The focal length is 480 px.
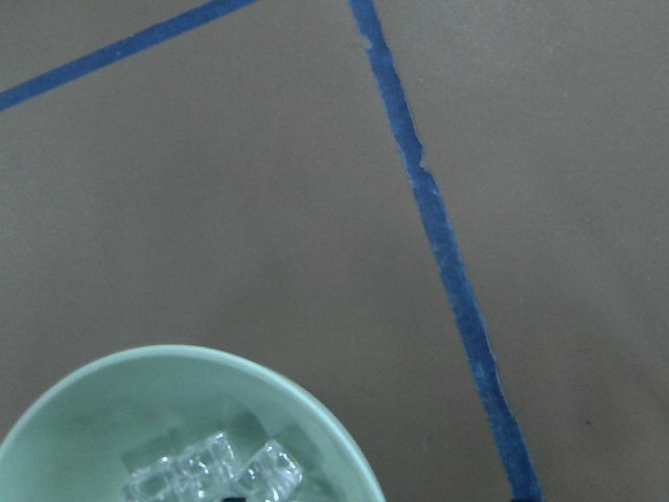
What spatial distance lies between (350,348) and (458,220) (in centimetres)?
6.6

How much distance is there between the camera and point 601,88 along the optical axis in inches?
7.28

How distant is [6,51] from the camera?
24.6 cm

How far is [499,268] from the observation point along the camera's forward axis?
18.3cm

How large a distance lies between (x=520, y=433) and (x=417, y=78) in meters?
0.143

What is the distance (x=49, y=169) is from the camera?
230mm

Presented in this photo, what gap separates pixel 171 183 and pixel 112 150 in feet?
0.119

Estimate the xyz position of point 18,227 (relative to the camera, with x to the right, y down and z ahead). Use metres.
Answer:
(-0.151, -0.010, 0.229)

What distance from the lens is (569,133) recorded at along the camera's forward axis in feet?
0.607

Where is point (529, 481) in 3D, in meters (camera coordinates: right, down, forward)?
(0.069, 0.082, 0.171)

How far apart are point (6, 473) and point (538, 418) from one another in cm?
17.9

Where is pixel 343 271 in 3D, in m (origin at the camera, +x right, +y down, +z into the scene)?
(0.003, 0.009, 0.195)

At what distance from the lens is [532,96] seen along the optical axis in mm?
190

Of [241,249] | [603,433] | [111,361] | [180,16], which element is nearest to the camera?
[111,361]

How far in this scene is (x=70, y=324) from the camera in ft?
0.710

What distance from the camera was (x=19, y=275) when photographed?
0.225 meters

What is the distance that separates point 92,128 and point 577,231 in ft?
0.712

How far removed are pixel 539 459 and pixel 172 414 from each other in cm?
13.4

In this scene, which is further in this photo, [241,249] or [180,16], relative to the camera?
[180,16]

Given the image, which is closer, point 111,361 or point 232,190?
point 111,361

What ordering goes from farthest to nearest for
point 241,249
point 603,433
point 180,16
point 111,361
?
point 180,16, point 241,249, point 603,433, point 111,361

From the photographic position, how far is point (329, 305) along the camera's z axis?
194mm

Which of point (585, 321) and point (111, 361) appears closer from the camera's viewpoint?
point (111, 361)
